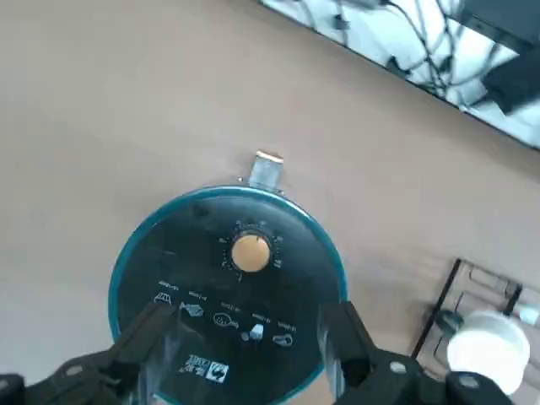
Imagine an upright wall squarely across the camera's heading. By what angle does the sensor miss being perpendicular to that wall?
5°
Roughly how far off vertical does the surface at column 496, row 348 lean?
61°
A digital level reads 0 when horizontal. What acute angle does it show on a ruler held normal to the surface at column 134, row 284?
89°
